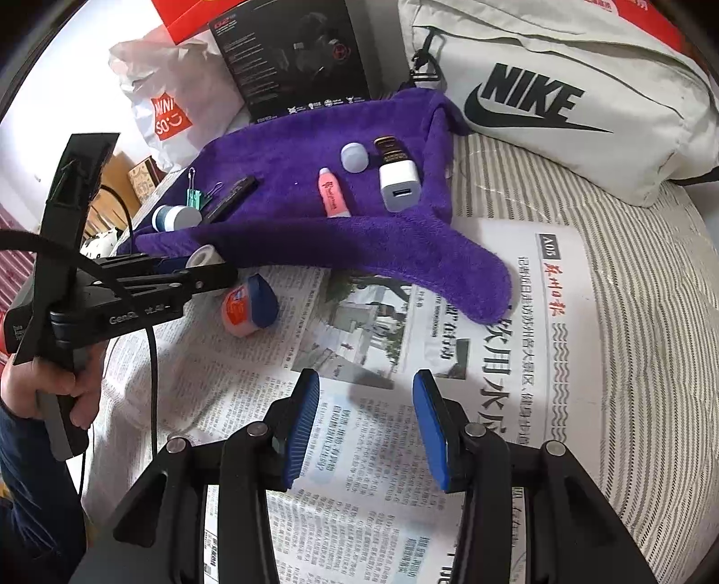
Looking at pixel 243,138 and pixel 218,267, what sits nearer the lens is pixel 218,267.
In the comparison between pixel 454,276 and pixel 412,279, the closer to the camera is pixel 454,276.
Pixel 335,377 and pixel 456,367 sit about 6.4 cm from each other.
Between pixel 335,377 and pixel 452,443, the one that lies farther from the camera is pixel 335,377.
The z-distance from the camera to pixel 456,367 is 13.1 cm.
